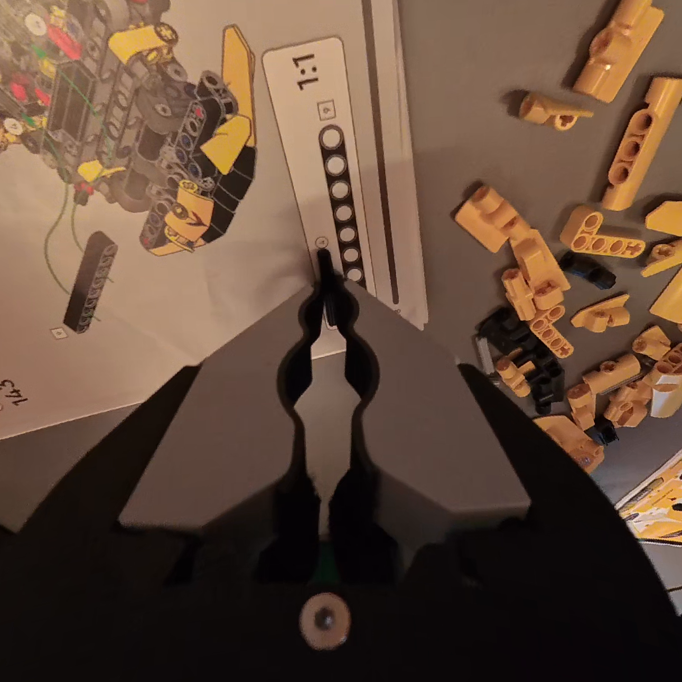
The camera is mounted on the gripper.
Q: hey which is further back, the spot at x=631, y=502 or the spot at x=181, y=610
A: The spot at x=631, y=502.
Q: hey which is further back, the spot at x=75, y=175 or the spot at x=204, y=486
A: The spot at x=75, y=175.
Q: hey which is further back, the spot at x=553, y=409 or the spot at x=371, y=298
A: The spot at x=553, y=409.
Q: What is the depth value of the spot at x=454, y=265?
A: 16 cm.
